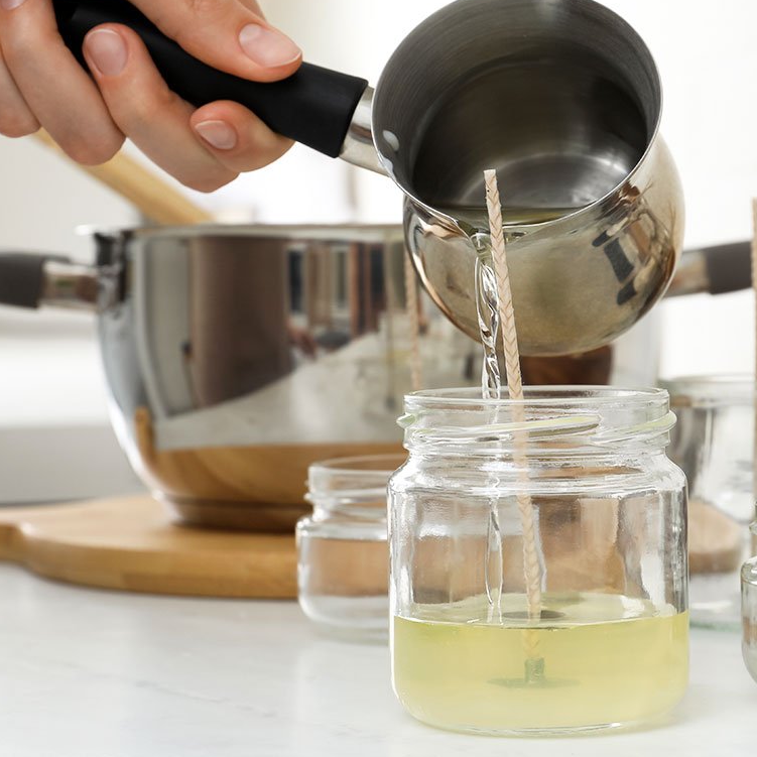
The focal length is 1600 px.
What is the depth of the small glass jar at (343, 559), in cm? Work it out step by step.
Endpoints: (354, 456), (336, 637)
Real size: about 9.0 cm
Size in the image = sqrt((354 - 336)^2 + (637 - 456)^2) = 182 px
Depth = focal length * real size / size in the image = 1600 * 9.0 / 182 = 79.1 cm
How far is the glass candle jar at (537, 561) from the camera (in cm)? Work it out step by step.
Endpoints: (535, 386), (535, 736)
Real size: about 13.0 cm
Size in the image = 736 - 386 = 350 px
Depth = focal length * real size / size in the image = 1600 * 13.0 / 350 = 59.4 cm
